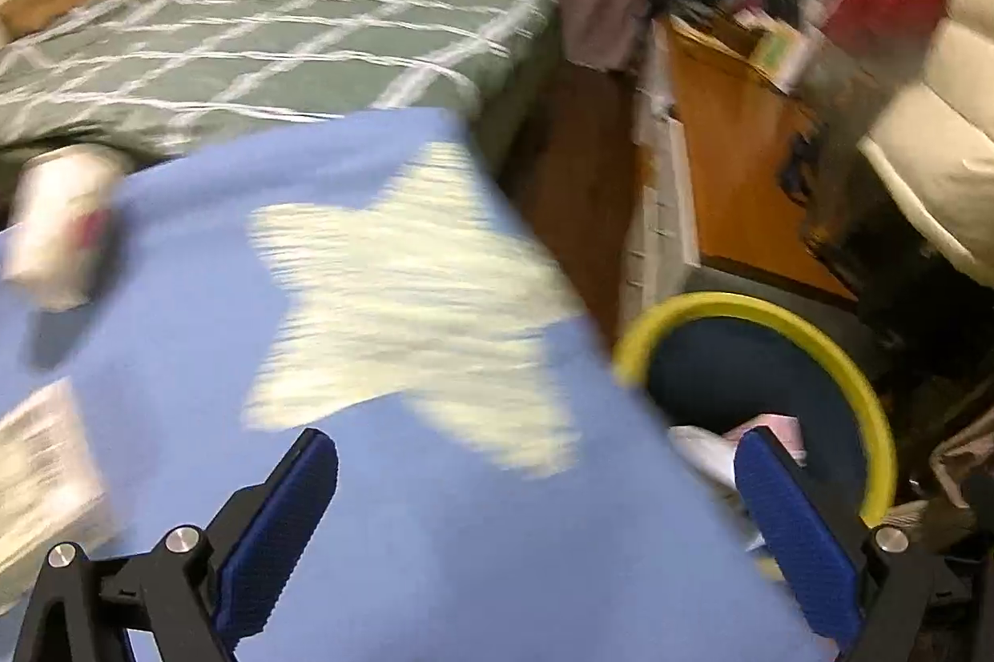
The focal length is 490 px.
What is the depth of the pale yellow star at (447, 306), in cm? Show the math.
Physical size ≈ 16.4 cm
Edges: (294, 302), (577, 311)
Size in the image = √((577 - 294)² + (311 - 302)²) = 283 px
Distance from the camera = focal length × physical size / size in the image = 490 × 16.4 / 283 = 28.4 cm
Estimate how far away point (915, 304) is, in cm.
41.9
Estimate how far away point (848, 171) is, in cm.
61.7
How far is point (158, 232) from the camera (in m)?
0.262
